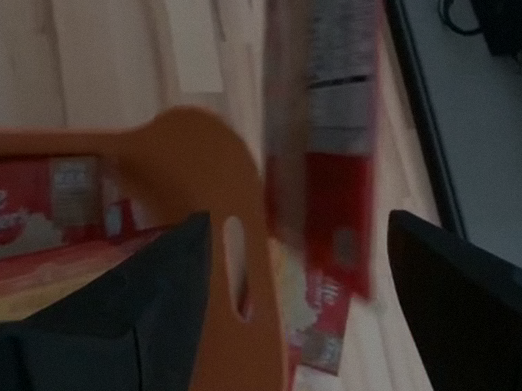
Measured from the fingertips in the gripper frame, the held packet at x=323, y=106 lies 14 mm right, 9 mm up and 79 mm forward.
